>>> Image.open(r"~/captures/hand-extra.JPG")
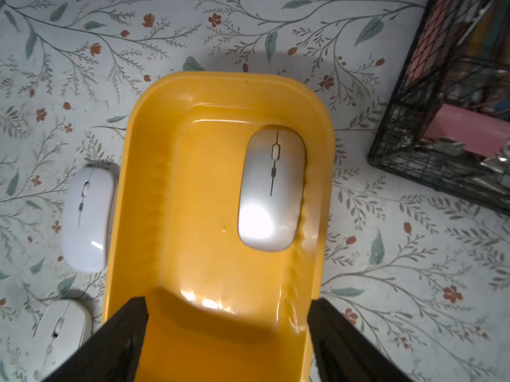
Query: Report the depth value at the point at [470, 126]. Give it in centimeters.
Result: 18.3 centimetres
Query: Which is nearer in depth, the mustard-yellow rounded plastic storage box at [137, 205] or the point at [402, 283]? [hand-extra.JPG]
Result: The mustard-yellow rounded plastic storage box at [137, 205]
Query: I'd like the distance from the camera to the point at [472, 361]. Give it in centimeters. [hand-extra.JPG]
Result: 21.9 centimetres
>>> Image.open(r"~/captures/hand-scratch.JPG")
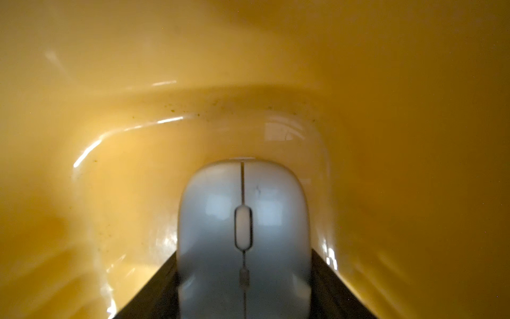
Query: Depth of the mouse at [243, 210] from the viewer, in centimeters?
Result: 7.0 centimetres
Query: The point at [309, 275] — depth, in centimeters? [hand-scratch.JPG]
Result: 7.1 centimetres
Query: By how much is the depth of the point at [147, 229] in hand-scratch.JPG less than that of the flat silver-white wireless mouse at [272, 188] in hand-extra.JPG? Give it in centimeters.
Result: 10.3 centimetres
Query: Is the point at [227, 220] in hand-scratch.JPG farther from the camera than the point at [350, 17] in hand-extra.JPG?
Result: No
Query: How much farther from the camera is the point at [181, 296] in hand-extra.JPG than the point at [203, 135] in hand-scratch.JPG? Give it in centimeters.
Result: 14.3 centimetres
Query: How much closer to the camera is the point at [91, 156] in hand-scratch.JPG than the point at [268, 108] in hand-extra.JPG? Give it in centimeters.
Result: 11.5 centimetres
